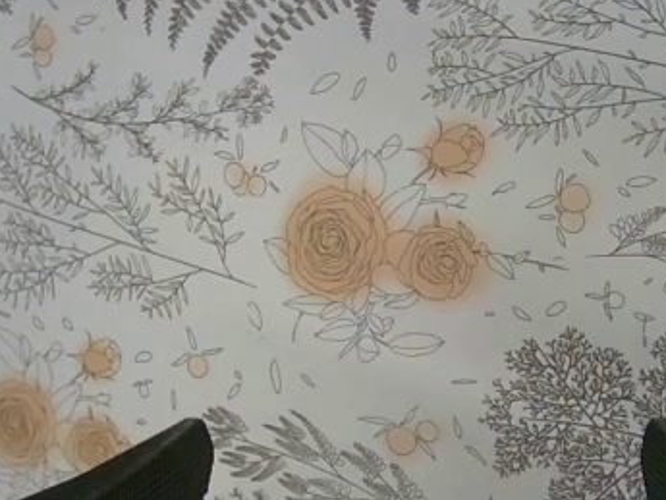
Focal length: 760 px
<question>Compute the depth of the point at (x=414, y=327) in camera coordinates.</question>
<answer>0.273 metres</answer>
<question>How far is the point at (x=271, y=33) away from the point at (x=24, y=8)?</question>
<answer>0.116 metres</answer>
<question>What distance is the point at (x=24, y=8) from the camera at?</question>
<answer>0.343 metres</answer>
<question>How far is the point at (x=31, y=288) from the point at (x=471, y=439)?</question>
<answer>0.201 metres</answer>
<question>Between the point at (x=31, y=288) and the point at (x=609, y=439), which is further from where the shot was taken?</question>
<answer>the point at (x=31, y=288)</answer>
